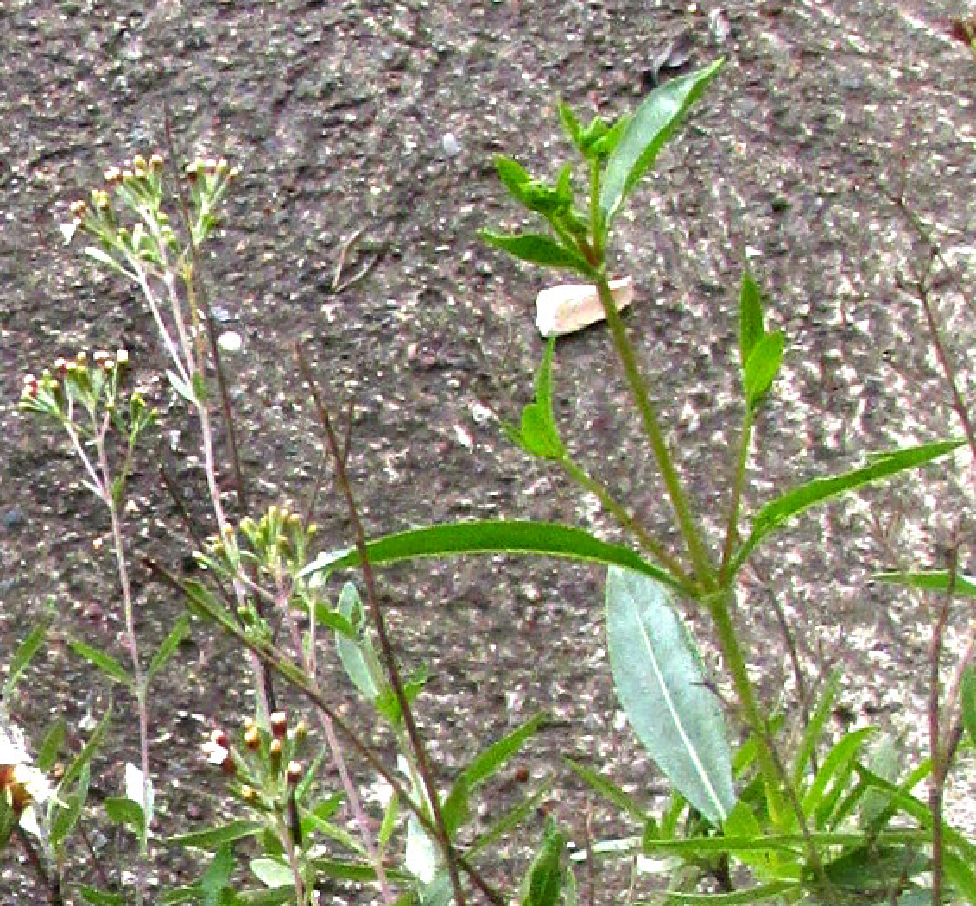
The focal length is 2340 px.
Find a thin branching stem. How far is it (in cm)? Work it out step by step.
Location: (655, 439)
Edge pixels: (596, 276), (710, 591)
Size in pixels = √((710 - 596)² + (591 - 276)²) = 335 px
Real size ≈ 6.2 cm
Distance = focal length · real size / size in pixels = 2340 · 6.2 / 335 = 43.3 cm
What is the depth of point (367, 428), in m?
0.78
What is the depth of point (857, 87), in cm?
84.9
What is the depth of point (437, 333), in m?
0.81
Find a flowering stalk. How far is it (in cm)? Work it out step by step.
Location: (166, 268)
Edge pixels: (135, 159), (265, 718)
Size in pixels = √((265 - 135)² + (718 - 159)²) = 574 px
Real size ≈ 14.1 cm
Distance = focal length · real size / size in pixels = 2340 · 14.1 / 574 = 57.5 cm
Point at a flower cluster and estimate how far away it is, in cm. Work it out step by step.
Location: (147, 211)
Edge pixels: (66, 240), (239, 173)
Size in pixels = √((239 - 66)² + (240 - 173)²) = 186 px
Real size ≈ 4.5 cm
Distance = focal length · real size / size in pixels = 2340 · 4.5 / 186 = 56.6 cm
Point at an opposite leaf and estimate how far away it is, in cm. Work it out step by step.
Location: (669, 691)
Edge pixels: (614, 566), (721, 822)
Size in pixels = √((721 - 614)² + (822 - 566)²) = 277 px
Real size ≈ 5.6 cm
Distance = focal length · real size / size in pixels = 2340 · 5.6 / 277 = 47.3 cm
